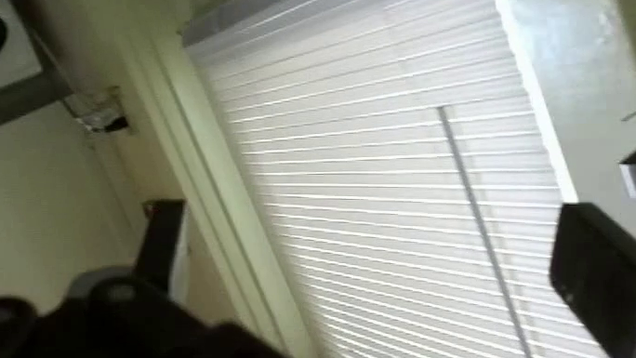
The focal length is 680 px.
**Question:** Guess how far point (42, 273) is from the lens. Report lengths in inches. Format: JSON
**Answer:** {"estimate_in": 57.8}

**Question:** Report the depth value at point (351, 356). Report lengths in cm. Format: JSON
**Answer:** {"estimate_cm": 122.1}

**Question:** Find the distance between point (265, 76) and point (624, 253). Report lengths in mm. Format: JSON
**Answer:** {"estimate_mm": 925}

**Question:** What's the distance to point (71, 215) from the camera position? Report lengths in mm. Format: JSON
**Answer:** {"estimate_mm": 1497}

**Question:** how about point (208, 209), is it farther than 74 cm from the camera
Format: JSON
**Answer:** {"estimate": true}

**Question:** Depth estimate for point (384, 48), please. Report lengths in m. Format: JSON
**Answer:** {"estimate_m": 0.822}

